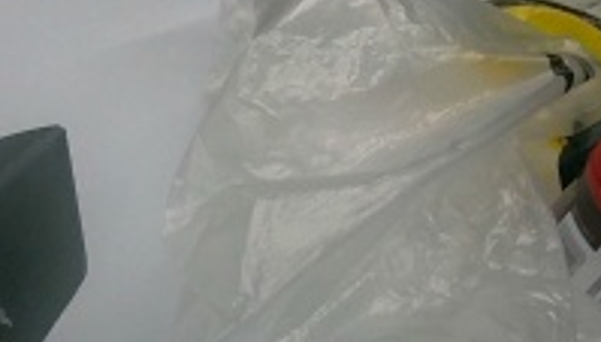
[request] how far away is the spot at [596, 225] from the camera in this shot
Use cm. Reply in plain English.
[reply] Along the camera's viewing axis, the spot at [596, 225] is 21.6 cm out.
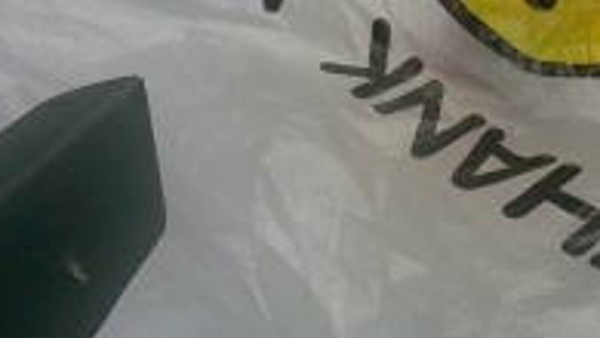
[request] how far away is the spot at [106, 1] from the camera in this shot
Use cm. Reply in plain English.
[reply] Along the camera's viewing axis, the spot at [106, 1] is 21.7 cm out.
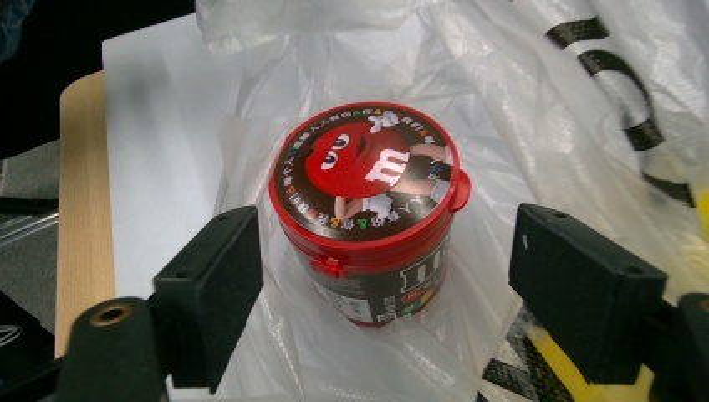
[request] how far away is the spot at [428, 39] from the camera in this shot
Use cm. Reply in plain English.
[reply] Along the camera's viewing axis, the spot at [428, 39] is 28.7 cm out.
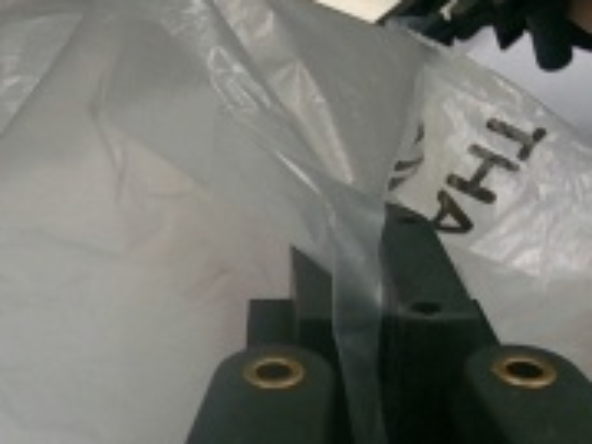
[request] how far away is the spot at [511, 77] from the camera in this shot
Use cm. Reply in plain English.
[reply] Along the camera's viewing axis, the spot at [511, 77] is 59.6 cm out.
